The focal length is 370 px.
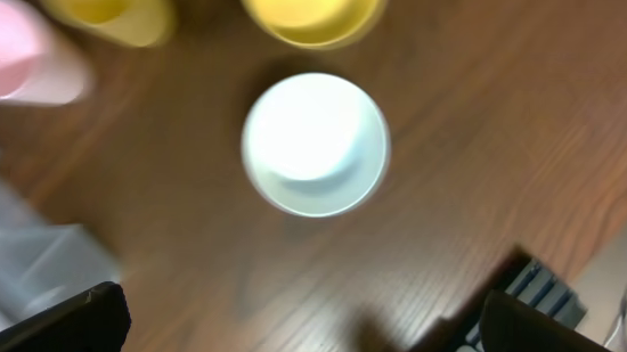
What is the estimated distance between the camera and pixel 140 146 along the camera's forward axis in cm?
34.6

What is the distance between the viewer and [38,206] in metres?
0.342

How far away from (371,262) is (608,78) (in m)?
0.292

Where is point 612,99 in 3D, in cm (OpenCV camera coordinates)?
(29.1, -7.4, 37.0)

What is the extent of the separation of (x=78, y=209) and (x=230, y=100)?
0.181m

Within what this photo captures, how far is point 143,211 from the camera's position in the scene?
13.69 inches

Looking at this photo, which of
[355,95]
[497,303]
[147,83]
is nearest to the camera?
[497,303]

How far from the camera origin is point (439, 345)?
36.7cm

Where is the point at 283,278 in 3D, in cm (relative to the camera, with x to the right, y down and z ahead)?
(-3.0, 10.0, 35.7)

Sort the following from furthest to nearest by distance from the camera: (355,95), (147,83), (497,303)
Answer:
(147,83) → (355,95) → (497,303)

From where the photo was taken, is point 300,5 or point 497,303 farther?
point 300,5

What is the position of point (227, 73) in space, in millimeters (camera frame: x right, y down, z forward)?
(-82, -97, 349)

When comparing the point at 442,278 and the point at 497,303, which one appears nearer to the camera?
the point at 497,303

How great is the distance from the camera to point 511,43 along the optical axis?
363 millimetres

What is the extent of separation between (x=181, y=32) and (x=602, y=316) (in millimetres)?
499

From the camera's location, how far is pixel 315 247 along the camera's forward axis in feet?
1.173

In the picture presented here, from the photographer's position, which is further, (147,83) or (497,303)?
(147,83)

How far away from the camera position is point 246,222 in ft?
1.159

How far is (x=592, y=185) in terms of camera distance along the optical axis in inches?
14.63

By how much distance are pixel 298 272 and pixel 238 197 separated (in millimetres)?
93

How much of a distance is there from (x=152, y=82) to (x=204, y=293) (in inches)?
8.20

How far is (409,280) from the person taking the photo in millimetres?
364

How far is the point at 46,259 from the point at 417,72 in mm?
400
